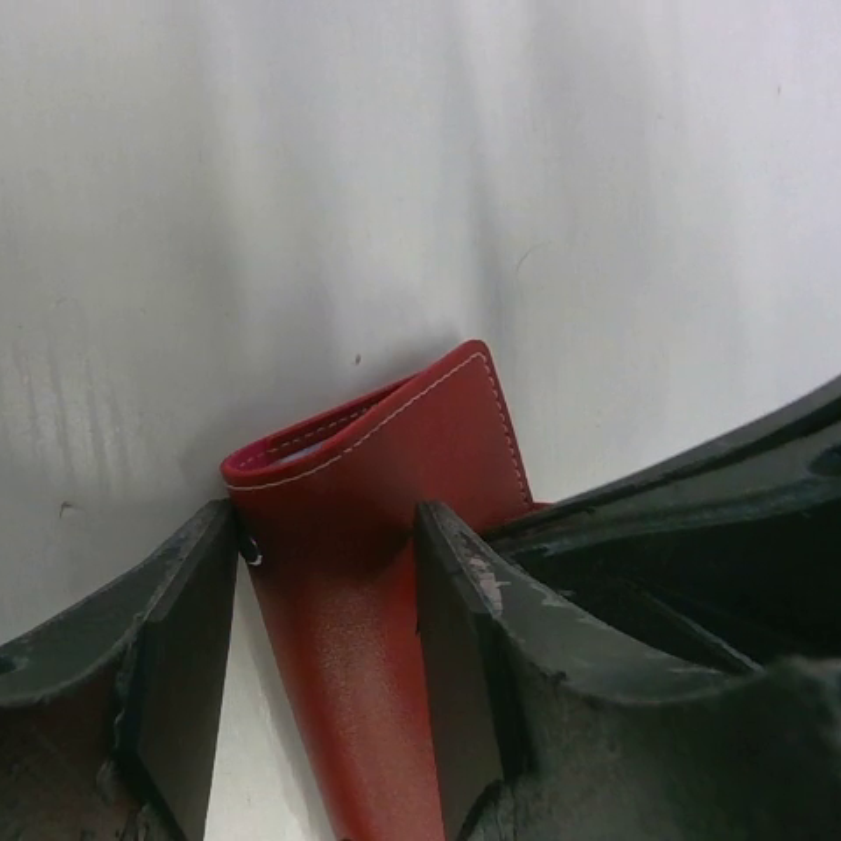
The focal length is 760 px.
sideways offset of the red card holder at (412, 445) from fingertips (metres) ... right: 0.018
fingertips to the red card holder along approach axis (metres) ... 0.014
